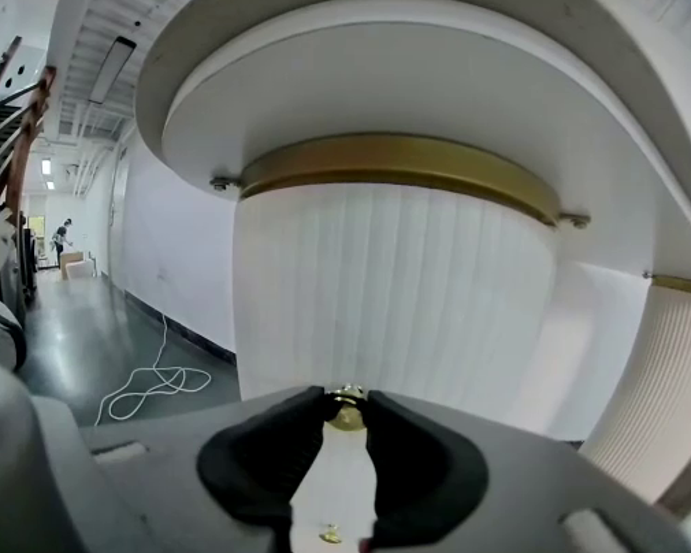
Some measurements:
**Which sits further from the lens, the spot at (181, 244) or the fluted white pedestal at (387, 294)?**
The spot at (181, 244) lies farther out.

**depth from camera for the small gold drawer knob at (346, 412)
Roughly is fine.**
Close to 9 cm.

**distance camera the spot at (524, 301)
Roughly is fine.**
Estimated at 10 cm.

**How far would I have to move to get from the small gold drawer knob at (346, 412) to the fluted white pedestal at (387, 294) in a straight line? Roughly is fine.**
7 cm

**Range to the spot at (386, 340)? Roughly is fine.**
Close to 11 cm.

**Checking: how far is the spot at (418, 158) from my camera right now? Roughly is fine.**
It's about 10 cm away.

